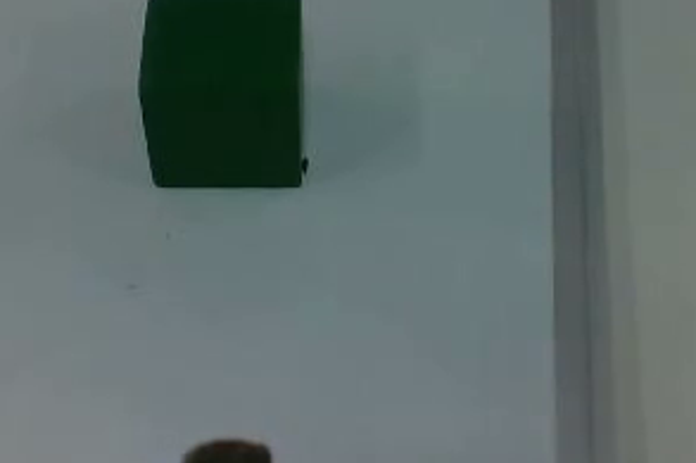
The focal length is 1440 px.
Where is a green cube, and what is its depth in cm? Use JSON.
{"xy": [219, 81], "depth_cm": 43.1}
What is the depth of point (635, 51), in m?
0.51
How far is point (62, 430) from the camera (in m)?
0.42
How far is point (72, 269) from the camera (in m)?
0.45
